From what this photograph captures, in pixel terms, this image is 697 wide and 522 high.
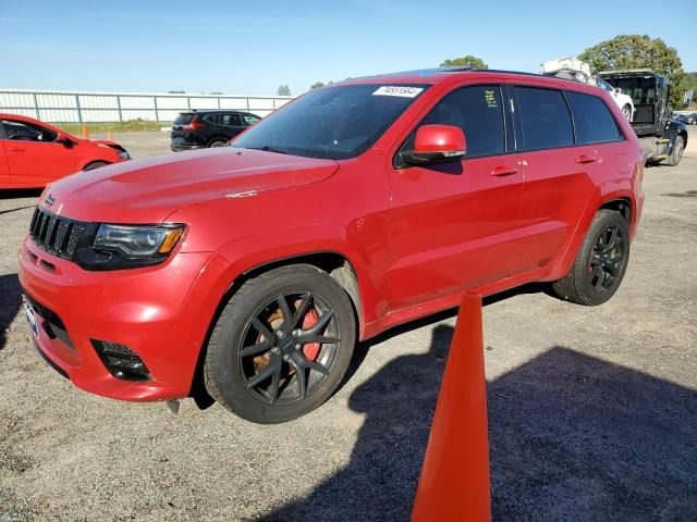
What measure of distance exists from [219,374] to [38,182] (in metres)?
8.59

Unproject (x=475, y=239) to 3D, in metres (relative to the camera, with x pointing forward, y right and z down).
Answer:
(3.46, 0.80, -0.13)

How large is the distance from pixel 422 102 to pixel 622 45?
168ft

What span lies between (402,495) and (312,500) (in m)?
0.38

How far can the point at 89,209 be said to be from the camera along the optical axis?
99.8 inches

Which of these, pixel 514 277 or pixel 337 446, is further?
pixel 514 277

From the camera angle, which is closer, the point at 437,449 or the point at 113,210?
the point at 437,449

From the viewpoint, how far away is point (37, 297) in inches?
104

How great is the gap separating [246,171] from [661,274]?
183 inches

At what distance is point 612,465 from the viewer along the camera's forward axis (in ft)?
8.21

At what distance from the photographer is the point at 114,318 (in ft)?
7.79

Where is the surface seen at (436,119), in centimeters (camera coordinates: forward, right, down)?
(333, 53, -86)

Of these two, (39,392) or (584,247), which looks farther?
(584,247)

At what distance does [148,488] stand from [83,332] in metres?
0.74

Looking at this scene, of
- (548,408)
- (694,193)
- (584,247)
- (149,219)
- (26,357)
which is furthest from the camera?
(694,193)

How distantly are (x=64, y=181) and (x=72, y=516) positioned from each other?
1774 millimetres

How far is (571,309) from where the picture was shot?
14.9 ft

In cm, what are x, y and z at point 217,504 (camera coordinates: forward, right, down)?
(225, -54, 100)

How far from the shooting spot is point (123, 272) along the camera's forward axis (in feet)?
7.81

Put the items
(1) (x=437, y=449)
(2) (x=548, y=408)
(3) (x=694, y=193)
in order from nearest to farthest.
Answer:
(1) (x=437, y=449), (2) (x=548, y=408), (3) (x=694, y=193)

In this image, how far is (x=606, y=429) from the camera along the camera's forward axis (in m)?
2.80

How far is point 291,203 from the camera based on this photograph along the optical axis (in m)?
2.65

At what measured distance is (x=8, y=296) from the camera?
4621mm
